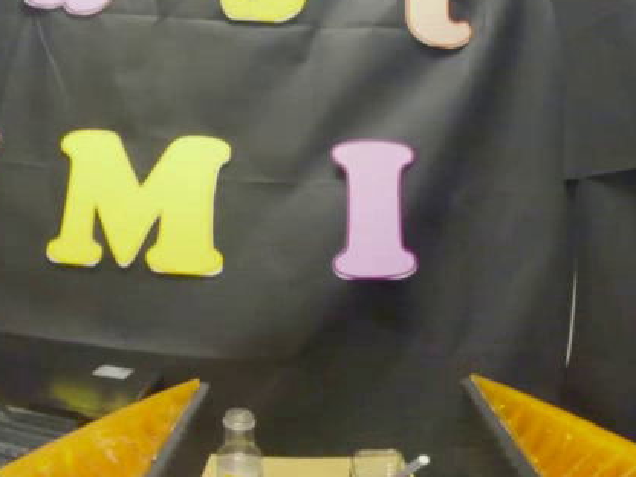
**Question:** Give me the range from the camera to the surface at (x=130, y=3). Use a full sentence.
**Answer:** The distance from the camera to the surface at (x=130, y=3) comes out to 881 millimetres.

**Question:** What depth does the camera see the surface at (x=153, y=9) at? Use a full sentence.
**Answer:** Looking through the camera, the surface at (x=153, y=9) is about 897 millimetres away.

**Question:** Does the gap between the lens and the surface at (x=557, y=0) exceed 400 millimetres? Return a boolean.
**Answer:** true

